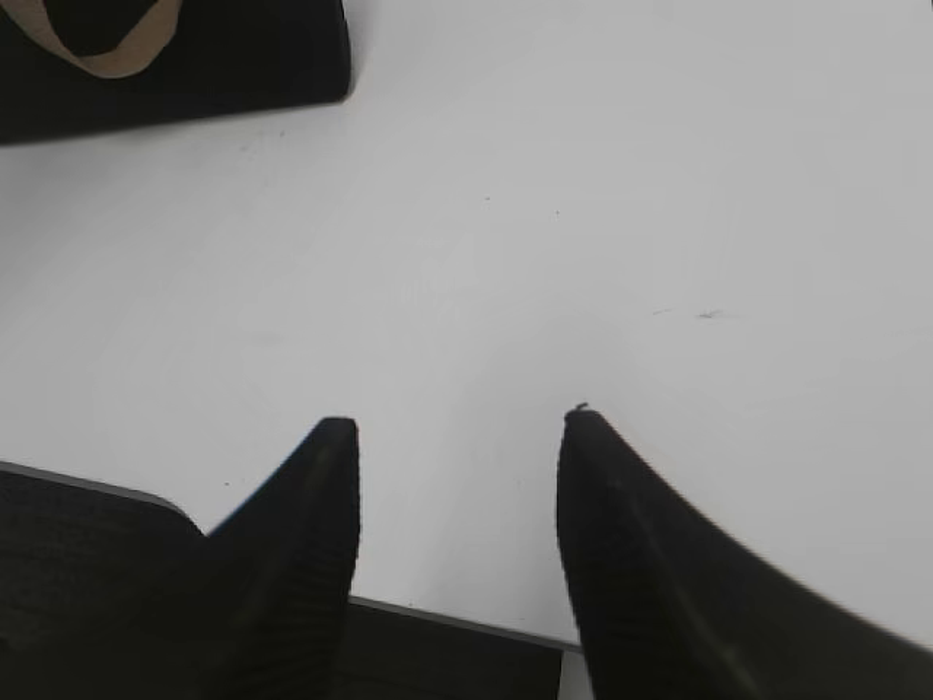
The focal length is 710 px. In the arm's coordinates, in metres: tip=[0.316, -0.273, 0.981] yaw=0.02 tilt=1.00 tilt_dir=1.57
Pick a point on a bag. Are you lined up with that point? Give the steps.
Bag: pixel (220, 66)
Spot straight below the gripper: (436, 664)
Error right in the image ~ -0.134 m
Error up in the image ~ 0.329 m
Image right, in the arm's axes = (cos(yaw), sin(yaw)) = (cos(0.02), sin(0.02)) = (1.000, 0.020)
Image up, in the arm's axes = (-sin(yaw), cos(yaw)) = (-0.020, 1.000)
Move = error right * image right + error up * image up = -0.134 * (1.000, 0.020) + 0.329 * (-0.020, 1.000) = (-0.141, 0.326) m
New position = tip + move = (0.316, -0.273) + (-0.141, 0.326) = (0.175, 0.053) m
Distance to move = sqrt((-0.141)**2 + 0.326**2) = 0.355 m
Lined up (within 0.02 m)? 0.355 >= 0.02, so no
